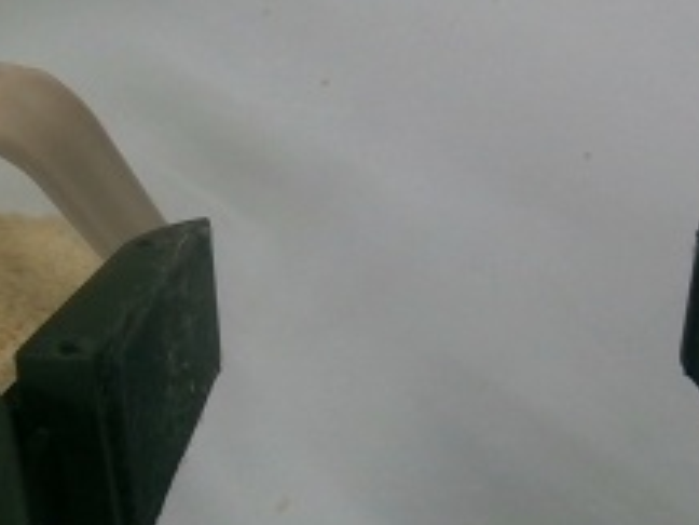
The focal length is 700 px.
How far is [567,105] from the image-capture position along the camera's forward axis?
0.706 feet

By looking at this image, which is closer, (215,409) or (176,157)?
(215,409)

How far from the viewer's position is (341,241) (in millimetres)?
200

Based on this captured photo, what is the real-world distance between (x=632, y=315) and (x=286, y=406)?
0.285 feet

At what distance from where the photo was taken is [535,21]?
24.4cm

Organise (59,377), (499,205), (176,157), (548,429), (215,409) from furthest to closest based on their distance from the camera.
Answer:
(176,157)
(499,205)
(215,409)
(548,429)
(59,377)

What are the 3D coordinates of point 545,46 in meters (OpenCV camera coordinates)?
(0.067, -0.074, 0.234)

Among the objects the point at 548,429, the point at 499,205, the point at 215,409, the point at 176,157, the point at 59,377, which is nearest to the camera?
the point at 59,377

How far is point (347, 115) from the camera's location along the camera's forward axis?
233mm

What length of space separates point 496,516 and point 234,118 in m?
0.157

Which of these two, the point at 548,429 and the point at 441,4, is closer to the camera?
the point at 548,429

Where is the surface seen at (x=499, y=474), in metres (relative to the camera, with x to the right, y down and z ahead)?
(0.033, 0.046, 0.152)

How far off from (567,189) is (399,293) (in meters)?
0.057

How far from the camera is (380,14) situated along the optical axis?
0.264 metres

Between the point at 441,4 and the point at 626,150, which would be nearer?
the point at 626,150

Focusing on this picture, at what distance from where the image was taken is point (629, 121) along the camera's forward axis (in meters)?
0.206

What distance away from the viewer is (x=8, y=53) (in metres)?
0.296

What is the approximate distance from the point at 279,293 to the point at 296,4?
14.1 centimetres

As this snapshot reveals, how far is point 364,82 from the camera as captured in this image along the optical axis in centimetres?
24.1

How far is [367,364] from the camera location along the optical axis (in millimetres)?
175

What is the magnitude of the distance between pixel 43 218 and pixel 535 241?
0.151 metres

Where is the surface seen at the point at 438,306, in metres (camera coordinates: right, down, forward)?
(0.023, 0.011, 0.181)
